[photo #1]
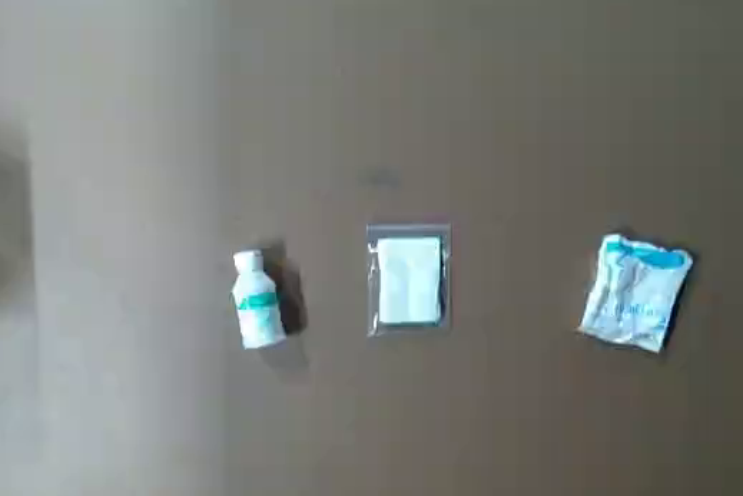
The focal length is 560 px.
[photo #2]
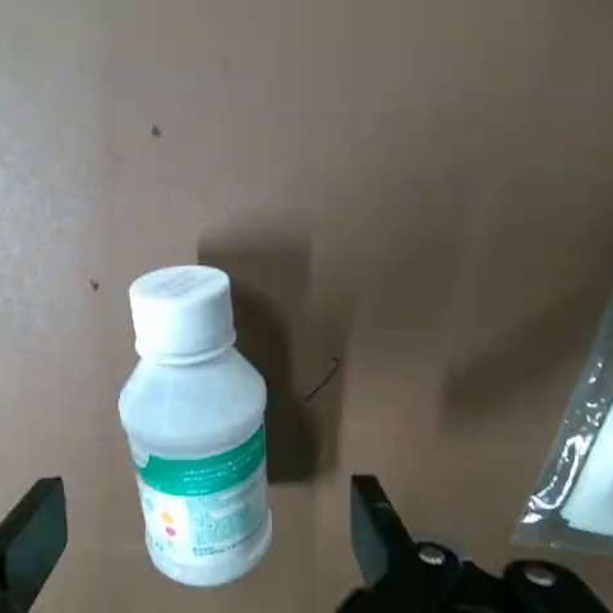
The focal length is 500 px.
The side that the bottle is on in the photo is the left.
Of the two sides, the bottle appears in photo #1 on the left.
